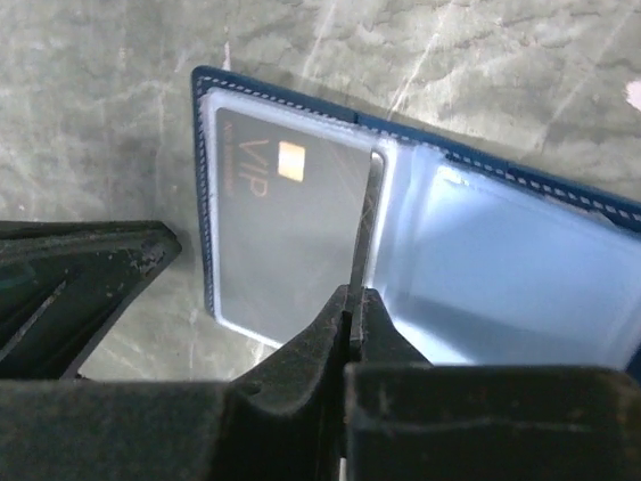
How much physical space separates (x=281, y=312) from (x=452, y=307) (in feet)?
0.226

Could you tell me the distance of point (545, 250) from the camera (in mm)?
121

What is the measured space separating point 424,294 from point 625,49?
8.3 centimetres

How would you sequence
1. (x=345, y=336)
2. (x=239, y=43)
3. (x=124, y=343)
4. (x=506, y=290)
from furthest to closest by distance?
(x=124, y=343)
(x=239, y=43)
(x=506, y=290)
(x=345, y=336)

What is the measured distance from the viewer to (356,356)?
0.093m

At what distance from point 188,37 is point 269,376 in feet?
0.405

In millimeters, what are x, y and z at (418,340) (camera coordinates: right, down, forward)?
(31, 32, 155)

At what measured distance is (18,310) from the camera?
178 millimetres

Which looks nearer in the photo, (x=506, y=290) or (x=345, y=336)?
(x=345, y=336)

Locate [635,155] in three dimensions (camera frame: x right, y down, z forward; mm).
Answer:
(72, -19, 104)

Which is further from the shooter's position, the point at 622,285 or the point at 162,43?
the point at 162,43

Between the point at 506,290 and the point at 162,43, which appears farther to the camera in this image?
the point at 162,43

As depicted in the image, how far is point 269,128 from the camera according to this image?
0.502 ft

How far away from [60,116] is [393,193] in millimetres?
157

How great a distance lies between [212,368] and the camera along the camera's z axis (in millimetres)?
243

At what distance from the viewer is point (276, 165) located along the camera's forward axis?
158 mm

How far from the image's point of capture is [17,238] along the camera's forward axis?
17.9 centimetres

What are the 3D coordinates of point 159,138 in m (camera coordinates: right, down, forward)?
(-0.059, -0.038, 0.191)

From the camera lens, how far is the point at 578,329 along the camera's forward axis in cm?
12.4

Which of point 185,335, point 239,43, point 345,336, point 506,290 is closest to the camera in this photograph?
point 345,336

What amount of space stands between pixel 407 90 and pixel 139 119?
111 mm

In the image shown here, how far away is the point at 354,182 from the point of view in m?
0.146

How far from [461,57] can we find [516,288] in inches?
2.45
